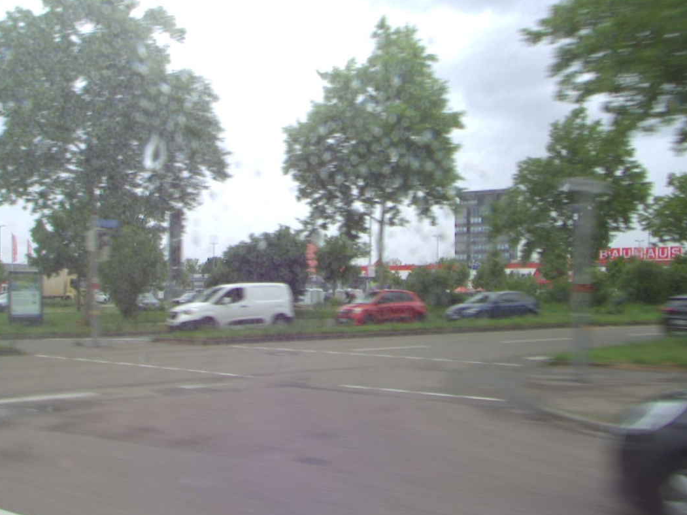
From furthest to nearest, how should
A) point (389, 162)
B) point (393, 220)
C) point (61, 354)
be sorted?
1. point (393, 220)
2. point (389, 162)
3. point (61, 354)

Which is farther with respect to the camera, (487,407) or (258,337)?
(258,337)

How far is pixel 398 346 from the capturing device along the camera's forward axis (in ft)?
59.5

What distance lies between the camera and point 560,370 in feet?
44.8

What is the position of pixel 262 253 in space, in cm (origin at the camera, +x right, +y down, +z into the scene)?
(-476, -20, 3723)

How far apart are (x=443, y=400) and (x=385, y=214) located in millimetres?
24159

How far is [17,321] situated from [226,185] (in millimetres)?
11068

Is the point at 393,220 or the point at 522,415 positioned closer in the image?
the point at 522,415

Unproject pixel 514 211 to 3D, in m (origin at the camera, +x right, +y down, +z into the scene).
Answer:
(10.08, -2.62, 40.28)

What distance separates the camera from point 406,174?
31404 mm

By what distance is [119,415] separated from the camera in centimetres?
788

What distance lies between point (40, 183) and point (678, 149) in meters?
24.4

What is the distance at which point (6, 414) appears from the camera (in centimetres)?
772

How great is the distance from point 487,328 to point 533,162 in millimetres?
23092

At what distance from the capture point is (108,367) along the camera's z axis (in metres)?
12.7

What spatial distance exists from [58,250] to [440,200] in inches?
891

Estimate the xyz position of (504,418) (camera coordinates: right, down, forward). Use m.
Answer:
(2.08, 2.03, 8.60)

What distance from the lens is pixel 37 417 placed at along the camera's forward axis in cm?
757

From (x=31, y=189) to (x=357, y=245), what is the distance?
58.3ft

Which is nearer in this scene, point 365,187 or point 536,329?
point 536,329

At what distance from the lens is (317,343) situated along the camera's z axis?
733 inches

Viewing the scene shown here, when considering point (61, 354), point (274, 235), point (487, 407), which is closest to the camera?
point (487, 407)

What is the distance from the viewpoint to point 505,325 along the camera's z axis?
24665 millimetres
